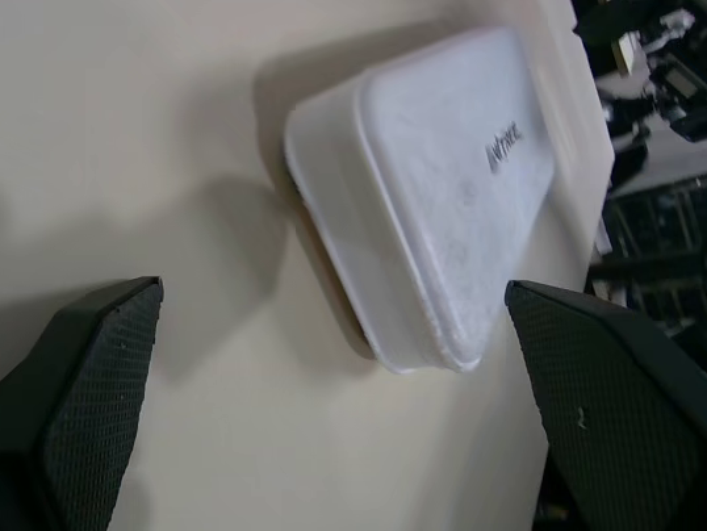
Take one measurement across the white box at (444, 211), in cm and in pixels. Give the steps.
Actual size ≈ 7.8 cm
Opposite edges: (388, 63), (490, 331)
Apparent size = √((490 - 388)² + (331 - 63)²) = 287 px
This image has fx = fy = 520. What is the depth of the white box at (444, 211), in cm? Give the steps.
Depth = focal length · actual size / apparent size = 520 · 7.8 / 287 = 14.1 cm
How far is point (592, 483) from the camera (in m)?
0.073
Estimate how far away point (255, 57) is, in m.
0.141
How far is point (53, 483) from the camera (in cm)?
5.9
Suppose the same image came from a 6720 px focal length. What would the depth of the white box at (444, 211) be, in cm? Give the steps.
Depth = focal length · actual size / apparent size = 6720 · 7.8 / 287 = 182.6 cm
